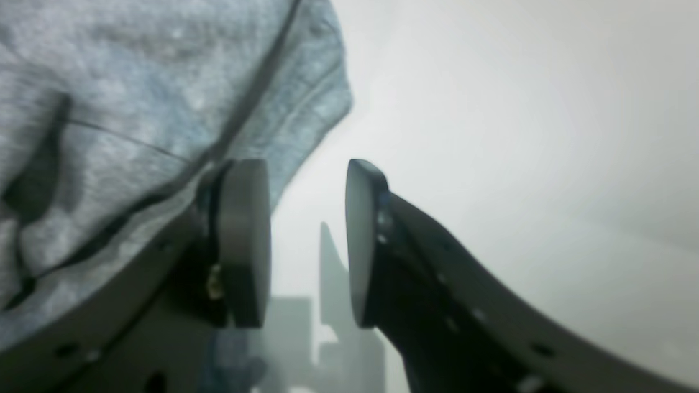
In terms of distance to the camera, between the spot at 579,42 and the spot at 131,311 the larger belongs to the spot at 579,42.
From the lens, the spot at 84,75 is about 5.7 in away.
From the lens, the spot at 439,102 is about 7.7 in away.
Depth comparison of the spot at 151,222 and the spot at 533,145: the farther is the spot at 533,145.
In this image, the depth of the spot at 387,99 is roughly 7.6 in.
